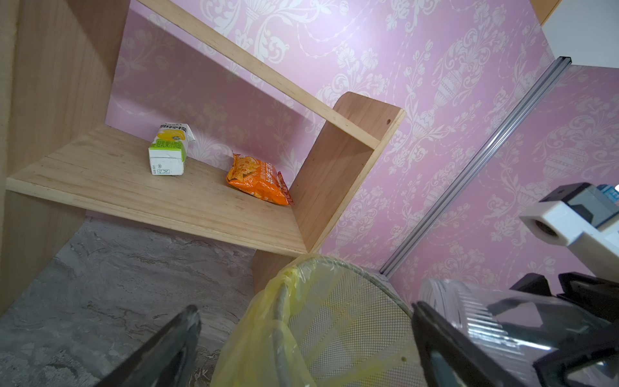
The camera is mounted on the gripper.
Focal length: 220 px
I need to move sideways to line up with the orange snack bag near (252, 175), and the move is 10.8 centimetres left.
Counting only the direction the gripper points, the orange snack bag is ahead of the jaw tips by 33.4 centimetres.
